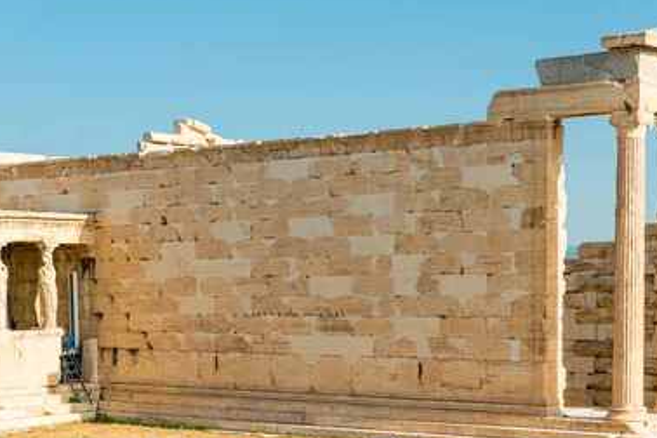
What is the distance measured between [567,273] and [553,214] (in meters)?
5.82

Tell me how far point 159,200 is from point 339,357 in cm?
477

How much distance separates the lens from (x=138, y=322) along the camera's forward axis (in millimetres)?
25283

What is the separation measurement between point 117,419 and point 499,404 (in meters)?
7.54

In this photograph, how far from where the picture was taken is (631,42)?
19348 millimetres

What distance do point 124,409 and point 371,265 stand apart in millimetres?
5833

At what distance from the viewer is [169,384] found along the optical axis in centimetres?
2481

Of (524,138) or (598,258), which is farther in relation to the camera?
(598,258)

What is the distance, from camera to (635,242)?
19.7 meters

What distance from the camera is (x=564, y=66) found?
2010 centimetres

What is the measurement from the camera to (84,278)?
85.5 feet

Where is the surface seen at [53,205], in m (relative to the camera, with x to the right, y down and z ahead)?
(-5.06, -0.24, 26.91)

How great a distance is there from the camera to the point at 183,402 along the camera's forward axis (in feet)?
79.9

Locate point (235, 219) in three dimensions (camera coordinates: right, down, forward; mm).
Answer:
(-1515, 14, 23847)

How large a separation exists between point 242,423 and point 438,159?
17.7 ft

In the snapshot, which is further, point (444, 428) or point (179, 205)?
point (179, 205)

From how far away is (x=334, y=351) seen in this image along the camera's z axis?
2240 cm

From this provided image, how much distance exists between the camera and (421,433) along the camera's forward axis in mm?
20940

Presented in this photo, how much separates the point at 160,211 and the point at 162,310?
1687 mm

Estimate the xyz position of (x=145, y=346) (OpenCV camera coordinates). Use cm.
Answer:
(-314, 219, 2516)

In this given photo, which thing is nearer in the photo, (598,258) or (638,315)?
(638,315)
